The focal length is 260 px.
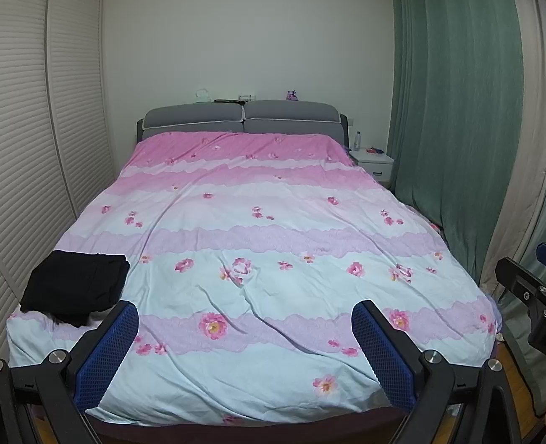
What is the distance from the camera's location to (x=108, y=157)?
217.9 centimetres

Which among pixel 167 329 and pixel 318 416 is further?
pixel 167 329

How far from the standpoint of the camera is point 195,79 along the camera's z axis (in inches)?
81.23

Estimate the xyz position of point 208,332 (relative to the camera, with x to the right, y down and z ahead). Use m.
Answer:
(-0.166, 0.290, 0.621)

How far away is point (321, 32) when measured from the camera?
1947 millimetres

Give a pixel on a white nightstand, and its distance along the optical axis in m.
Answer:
(374, 161), 2.385 m

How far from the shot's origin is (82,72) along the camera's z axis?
1.469 metres

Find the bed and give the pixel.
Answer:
(248, 245)

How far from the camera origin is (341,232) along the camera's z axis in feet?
3.208

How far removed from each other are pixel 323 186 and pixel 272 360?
956 mm

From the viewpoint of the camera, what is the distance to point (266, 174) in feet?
4.586

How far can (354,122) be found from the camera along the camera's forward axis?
244.6 cm

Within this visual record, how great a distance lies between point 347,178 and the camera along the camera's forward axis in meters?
1.427

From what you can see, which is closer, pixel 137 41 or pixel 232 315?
pixel 232 315

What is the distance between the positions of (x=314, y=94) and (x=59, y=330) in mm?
2560

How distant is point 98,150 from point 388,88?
2933 mm

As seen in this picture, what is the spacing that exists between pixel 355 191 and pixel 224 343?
100.0cm

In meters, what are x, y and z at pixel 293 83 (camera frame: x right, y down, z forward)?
(0.222, -1.309, 2.198)

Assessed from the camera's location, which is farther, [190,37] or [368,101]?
[368,101]
